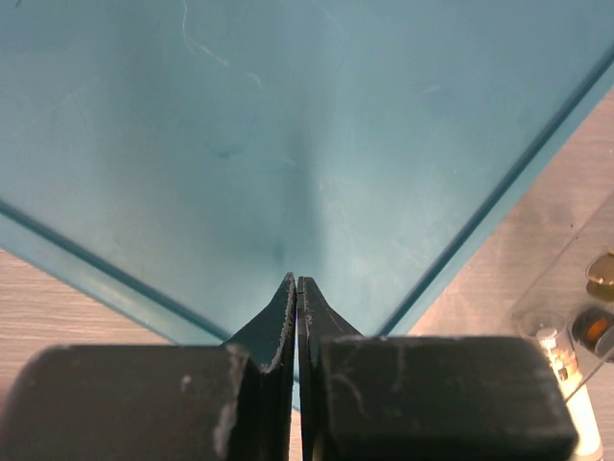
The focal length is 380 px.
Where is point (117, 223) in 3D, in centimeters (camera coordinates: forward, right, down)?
(15.9, -8.1, -0.4)

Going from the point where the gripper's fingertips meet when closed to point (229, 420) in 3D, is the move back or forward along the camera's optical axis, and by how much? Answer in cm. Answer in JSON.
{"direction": "back", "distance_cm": 11.5}

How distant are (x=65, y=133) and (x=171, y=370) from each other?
0.493 ft

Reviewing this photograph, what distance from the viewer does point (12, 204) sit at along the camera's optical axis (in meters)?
0.151

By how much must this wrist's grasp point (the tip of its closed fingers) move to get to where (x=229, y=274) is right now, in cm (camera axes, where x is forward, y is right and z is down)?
(2.2, -3.2, 0.1)

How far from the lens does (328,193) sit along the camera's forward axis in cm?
16.7

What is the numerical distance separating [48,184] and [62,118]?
0.027 m

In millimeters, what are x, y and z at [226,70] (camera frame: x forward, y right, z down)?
(149, -32, -64)

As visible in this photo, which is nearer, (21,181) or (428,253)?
(21,181)

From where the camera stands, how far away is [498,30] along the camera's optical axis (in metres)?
0.157

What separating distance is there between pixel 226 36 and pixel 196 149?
0.149 ft

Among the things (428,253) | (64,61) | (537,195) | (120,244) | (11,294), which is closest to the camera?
(64,61)

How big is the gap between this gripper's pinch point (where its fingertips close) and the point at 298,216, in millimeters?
32

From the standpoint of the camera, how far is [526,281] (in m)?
0.375

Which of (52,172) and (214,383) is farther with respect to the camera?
(52,172)

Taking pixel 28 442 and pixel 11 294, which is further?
pixel 11 294

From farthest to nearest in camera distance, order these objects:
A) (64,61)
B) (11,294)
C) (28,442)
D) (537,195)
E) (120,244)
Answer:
(537,195)
(11,294)
(120,244)
(64,61)
(28,442)

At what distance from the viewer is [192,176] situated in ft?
0.518

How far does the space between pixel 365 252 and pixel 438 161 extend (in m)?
0.053

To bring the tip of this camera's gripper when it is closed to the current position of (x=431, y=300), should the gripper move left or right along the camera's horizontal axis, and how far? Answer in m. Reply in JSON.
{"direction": "right", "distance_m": 0.065}

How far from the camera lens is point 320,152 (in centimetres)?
16.2

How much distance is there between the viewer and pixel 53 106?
0.472ft

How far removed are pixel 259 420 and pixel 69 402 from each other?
26 mm

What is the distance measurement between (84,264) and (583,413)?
460 millimetres

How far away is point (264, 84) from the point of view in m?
0.152

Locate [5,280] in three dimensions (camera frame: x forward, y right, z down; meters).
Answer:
(0.311, -0.253, 0.040)

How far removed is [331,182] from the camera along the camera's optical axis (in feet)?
0.545
